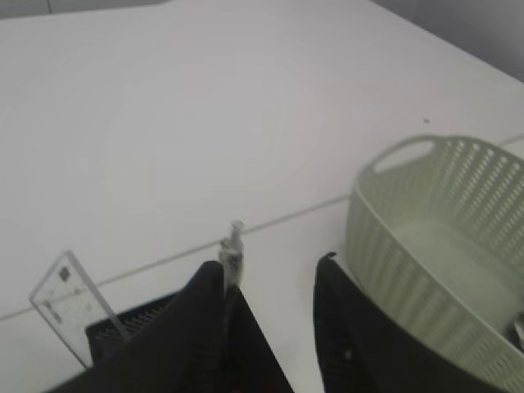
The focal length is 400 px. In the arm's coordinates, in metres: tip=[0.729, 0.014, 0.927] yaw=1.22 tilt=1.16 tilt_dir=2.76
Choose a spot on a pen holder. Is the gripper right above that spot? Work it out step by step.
Pen holder: at (138, 316)
Spot straight below the gripper: (253, 380)
Gap right in the image ≈ -0.053 m
Gap up in the image ≈ 0.025 m
Image right, in the arm's axes = (cos(yaw), sin(yaw)) = (cos(1.22), sin(1.22)) = (0.344, 0.939)
Image up, in the arm's axes = (-sin(yaw), cos(yaw)) = (-0.939, 0.344)
Move = gap right × image right + gap up × image up = -0.053 × (0.344, 0.939) + 0.025 × (-0.939, 0.344) = (-0.042, -0.041) m
Target = tip + move = (0.729, 0.014) + (-0.042, -0.041) = (0.687, -0.027) m
Length of the move = √((-0.042)² + (-0.041)²) = 0.059 m
Lined up (within 0.02 m)? 0.059 ≥ 0.02, so no
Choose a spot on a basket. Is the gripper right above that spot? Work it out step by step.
Basket: at (426, 237)
Spot straight below the gripper: (253, 380)
Gap right in the image ≈ 0.164 m
Gap up in the image ≈ 0.172 m
Image right, in the arm's axes = (cos(yaw), sin(yaw)) = (cos(1.22), sin(1.22)) = (0.344, 0.939)
Image up, in the arm's axes = (-sin(yaw), cos(yaw)) = (-0.939, 0.344)
Move = gap right × image right + gap up × image up = 0.164 × (0.344, 0.939) + 0.172 × (-0.939, 0.344) = (-0.105, 0.213) m
Target = tip + move = (0.729, 0.014) + (-0.105, 0.213) = (0.624, 0.227) m
Length of the move = √((-0.105)² + 0.213²) = 0.237 m
Lined up (within 0.02 m)? 0.237 ≥ 0.02, so no
